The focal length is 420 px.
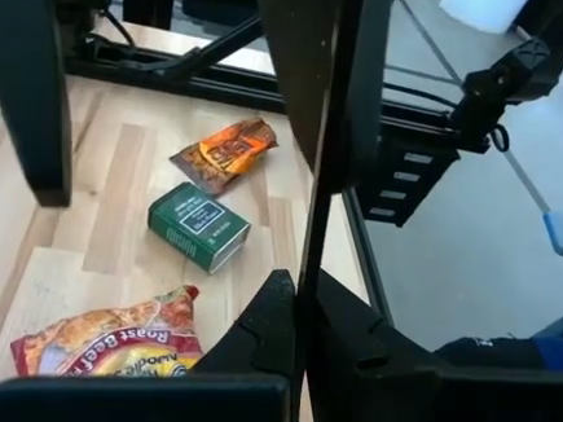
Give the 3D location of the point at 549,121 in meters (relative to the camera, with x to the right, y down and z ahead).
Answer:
(1.803, -0.607, 2.945)

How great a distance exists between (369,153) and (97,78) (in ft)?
1.844

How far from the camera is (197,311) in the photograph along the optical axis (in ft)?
1.177

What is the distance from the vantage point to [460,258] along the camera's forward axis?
174.2 cm

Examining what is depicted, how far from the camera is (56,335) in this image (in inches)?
11.35

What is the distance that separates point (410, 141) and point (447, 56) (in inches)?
125.41

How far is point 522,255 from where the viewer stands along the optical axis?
1.870 meters

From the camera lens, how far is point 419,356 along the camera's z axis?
0.064 meters

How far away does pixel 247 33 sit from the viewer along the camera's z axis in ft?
1.722

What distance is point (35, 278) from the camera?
1.095ft

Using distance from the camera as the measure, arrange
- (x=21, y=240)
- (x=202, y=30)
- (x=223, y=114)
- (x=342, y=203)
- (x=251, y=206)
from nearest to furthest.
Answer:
(x=21, y=240) < (x=251, y=206) < (x=342, y=203) < (x=223, y=114) < (x=202, y=30)

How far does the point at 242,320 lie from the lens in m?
0.075

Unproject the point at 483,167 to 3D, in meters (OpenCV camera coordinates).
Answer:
(1.067, -0.230, 2.299)

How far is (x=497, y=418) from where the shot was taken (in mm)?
37

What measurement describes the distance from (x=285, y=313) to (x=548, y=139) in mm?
3185

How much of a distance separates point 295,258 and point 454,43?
3889 millimetres

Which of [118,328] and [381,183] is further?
[381,183]

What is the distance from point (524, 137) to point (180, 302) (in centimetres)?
285.6

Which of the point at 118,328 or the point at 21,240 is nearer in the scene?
the point at 118,328

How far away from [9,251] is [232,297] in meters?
0.197

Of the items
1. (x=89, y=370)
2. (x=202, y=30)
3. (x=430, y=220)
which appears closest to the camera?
(x=89, y=370)

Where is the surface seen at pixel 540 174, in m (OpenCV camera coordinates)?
(1.425, -0.203, 2.407)
